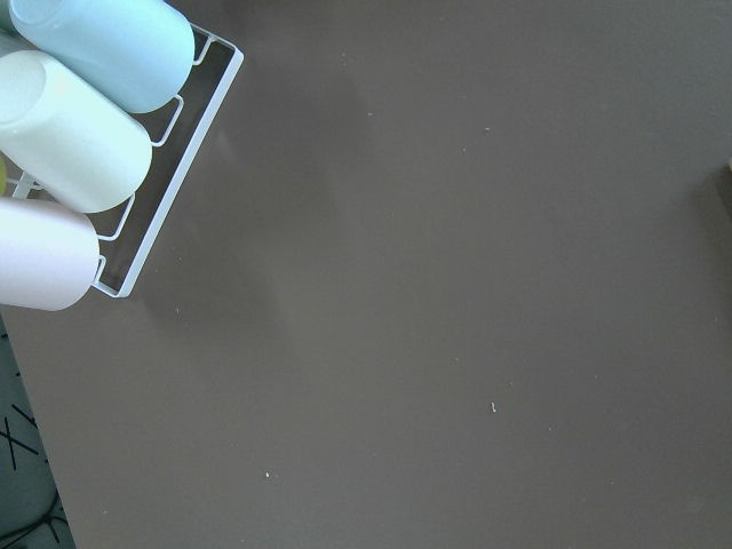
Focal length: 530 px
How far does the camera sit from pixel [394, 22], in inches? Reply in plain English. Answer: The camera is separated from pixel [394, 22] by 16.1 inches.
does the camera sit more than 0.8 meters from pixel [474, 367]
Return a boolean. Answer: false
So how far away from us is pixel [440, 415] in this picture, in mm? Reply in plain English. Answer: The depth of pixel [440, 415] is 401 millimeters.
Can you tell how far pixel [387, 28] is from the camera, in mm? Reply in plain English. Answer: From the viewpoint of this photo, pixel [387, 28] is 411 millimeters away.
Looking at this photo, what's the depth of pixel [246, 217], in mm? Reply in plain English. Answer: The camera is separated from pixel [246, 217] by 430 millimeters.
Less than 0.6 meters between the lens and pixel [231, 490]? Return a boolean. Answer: true
